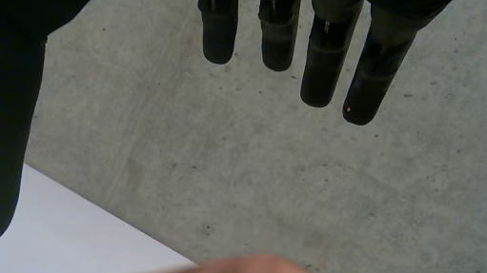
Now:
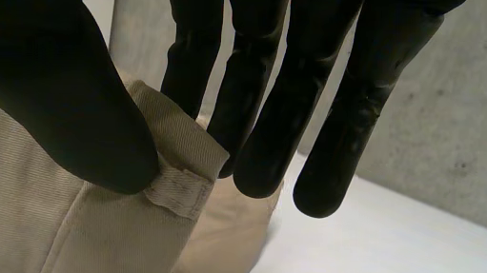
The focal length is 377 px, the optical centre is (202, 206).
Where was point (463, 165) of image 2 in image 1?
[208, 226]
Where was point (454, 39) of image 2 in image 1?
[204, 127]
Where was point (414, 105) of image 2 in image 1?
[176, 172]
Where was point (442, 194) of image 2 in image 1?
[192, 248]
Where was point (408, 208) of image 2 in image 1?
[160, 260]
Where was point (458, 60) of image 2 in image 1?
[207, 144]
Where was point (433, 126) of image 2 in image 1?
[188, 192]
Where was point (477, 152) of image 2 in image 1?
[217, 218]
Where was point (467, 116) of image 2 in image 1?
[211, 189]
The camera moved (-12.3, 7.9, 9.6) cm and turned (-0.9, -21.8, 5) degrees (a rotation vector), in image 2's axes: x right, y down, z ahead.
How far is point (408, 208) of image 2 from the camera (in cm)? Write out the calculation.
In image 1: (160, 260)
Lens distortion: small
Corrected for the turn = (160, 260) rotated by (0.9, 21.8, -5) degrees = (311, 253)
Shift in x = 311 - 408 = -97 px
Pixels from centre = 311 - 202 = 109 px
Depth = (focal length × move right - pixels from centre × move ahead) / shift = (377 × (-12.3) - 109 × 9.6) / (-97) = (-4637.1 - 1046.4) / (-97) = -5683.5 / (-97) = 58.6 cm
